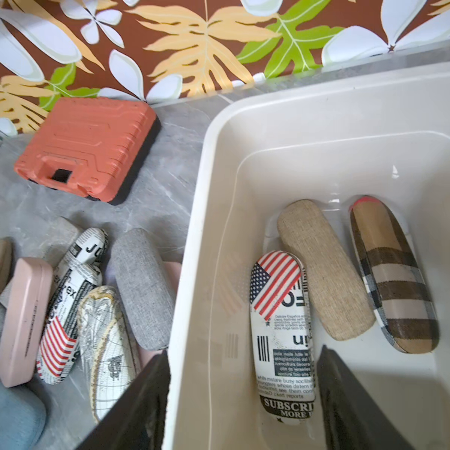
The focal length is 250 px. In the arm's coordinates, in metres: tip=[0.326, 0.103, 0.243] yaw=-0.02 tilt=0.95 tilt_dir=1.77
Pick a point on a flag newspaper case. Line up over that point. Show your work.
Flag newspaper case: pixel (282, 330)
Going straight down, the gripper lands at: (288, 362)
Error right in the image ≈ -0.003 m
Error up in the image ≈ 0.027 m
Image right, in the arm's axes = (cos(yaw), sin(yaw)) = (cos(-0.02), sin(-0.02)) = (1.000, -0.020)
Image up, in the arm's axes = (-sin(yaw), cos(yaw)) = (0.020, 1.000)
Move = error right · image right + error up · image up = -0.003 · (1.000, -0.020) + 0.027 · (0.020, 1.000) = (-0.002, 0.027) m
Goal = tip + move = (0.326, 0.103) + (-0.002, 0.027) = (0.324, 0.130) m
Distance to move = √((-0.002)² + 0.027²) = 0.027 m
Already lined up (within 0.02 m)? 0.027 ≥ 0.02, so no
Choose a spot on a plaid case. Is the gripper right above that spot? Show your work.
Plaid case: pixel (391, 273)
Going straight down, the gripper lands at: (288, 362)
Error right in the image ≈ 0.108 m
Error up in the image ≈ 0.075 m
Image right, in the arm's axes = (cos(yaw), sin(yaw)) = (cos(-0.02), sin(-0.02)) = (1.000, -0.020)
Image up, in the arm's axes = (-sin(yaw), cos(yaw)) = (0.020, 1.000)
Move = error right · image right + error up · image up = 0.108 · (1.000, -0.020) + 0.075 · (0.020, 1.000) = (0.110, 0.073) m
Goal = tip + move = (0.326, 0.103) + (0.110, 0.073) = (0.436, 0.176) m
Distance to move = √(0.110² + 0.073²) = 0.132 m
Lined up (within 0.02 m)? 0.132 ≥ 0.02, so no
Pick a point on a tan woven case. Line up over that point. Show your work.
Tan woven case: pixel (321, 269)
Going straight down, the gripper lands at: (288, 362)
Error right in the image ≈ 0.044 m
Error up in the image ≈ 0.089 m
Image right, in the arm's axes = (cos(yaw), sin(yaw)) = (cos(-0.02), sin(-0.02)) = (1.000, -0.020)
Image up, in the arm's axes = (-sin(yaw), cos(yaw)) = (0.020, 1.000)
Move = error right · image right + error up · image up = 0.044 · (1.000, -0.020) + 0.089 · (0.020, 1.000) = (0.046, 0.088) m
Goal = tip + move = (0.326, 0.103) + (0.046, 0.088) = (0.372, 0.191) m
Distance to move = √(0.046² + 0.088²) = 0.099 m
Already lined up (within 0.02 m)? 0.099 ≥ 0.02, so no
